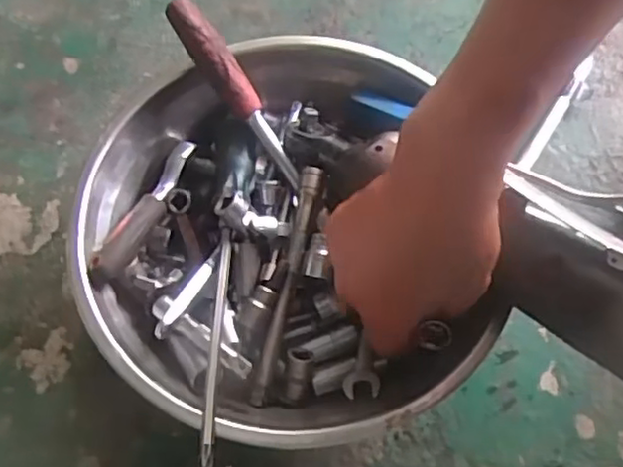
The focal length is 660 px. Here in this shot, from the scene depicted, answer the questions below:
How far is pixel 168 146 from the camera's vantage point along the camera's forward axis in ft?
1.556

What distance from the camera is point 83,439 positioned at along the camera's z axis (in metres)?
0.416

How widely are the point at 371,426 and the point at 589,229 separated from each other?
0.157 meters

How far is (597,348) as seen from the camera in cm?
34.0

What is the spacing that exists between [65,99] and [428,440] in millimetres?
381

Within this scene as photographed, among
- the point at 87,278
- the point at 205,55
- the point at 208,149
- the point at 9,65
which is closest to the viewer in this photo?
the point at 87,278

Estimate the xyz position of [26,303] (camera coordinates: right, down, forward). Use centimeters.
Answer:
(-19.8, 4.9, 45.5)

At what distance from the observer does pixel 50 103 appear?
0.532 metres

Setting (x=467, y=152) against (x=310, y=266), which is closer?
(x=467, y=152)

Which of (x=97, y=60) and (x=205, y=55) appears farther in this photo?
(x=97, y=60)

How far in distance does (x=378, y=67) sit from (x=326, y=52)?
0.038 m

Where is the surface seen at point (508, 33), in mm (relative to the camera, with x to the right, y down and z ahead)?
(85, -87, 292)

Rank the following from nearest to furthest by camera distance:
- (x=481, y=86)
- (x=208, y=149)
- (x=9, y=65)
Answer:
(x=481, y=86), (x=208, y=149), (x=9, y=65)

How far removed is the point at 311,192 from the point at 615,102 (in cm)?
28.6

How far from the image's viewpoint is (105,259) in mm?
391

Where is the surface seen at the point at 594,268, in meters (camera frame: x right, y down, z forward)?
(0.141, 0.018, 0.333)

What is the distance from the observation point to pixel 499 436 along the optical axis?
426 mm

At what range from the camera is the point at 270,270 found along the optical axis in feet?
1.384

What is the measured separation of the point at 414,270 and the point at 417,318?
28mm

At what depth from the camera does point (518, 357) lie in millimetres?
449

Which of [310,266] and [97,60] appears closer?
[310,266]

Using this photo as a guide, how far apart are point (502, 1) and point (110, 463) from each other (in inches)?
13.52

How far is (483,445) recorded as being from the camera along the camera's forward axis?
0.422 metres
